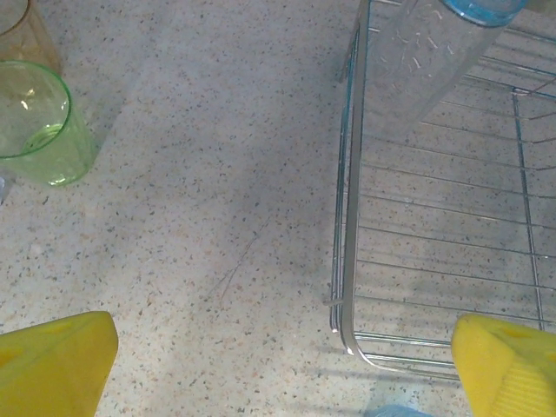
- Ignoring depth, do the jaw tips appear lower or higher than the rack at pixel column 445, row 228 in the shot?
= lower
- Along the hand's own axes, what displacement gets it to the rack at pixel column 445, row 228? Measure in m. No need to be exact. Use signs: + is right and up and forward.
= 0.16, -0.10, 0.23
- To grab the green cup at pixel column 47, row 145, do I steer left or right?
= left
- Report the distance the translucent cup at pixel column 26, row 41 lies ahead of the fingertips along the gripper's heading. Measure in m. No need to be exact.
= 0.21
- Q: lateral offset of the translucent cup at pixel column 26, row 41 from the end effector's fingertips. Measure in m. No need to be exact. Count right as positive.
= -0.19
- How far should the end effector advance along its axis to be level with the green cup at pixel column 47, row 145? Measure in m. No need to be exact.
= 0.14
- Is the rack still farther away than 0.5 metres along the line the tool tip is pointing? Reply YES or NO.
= NO
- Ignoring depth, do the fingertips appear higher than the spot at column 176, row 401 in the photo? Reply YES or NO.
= YES
